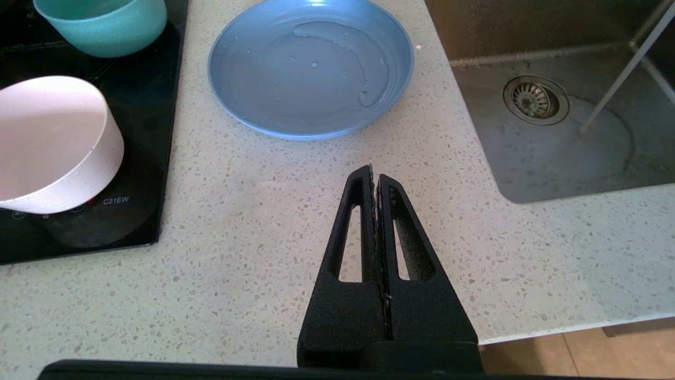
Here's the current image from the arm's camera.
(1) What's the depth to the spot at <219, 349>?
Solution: It's roughly 9.8 inches from the lens.
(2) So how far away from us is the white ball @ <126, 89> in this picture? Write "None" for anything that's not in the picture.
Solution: None
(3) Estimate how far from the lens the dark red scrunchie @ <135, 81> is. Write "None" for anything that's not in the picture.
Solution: None
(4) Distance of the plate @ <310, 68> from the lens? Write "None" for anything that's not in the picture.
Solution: 14.6 inches from the camera.
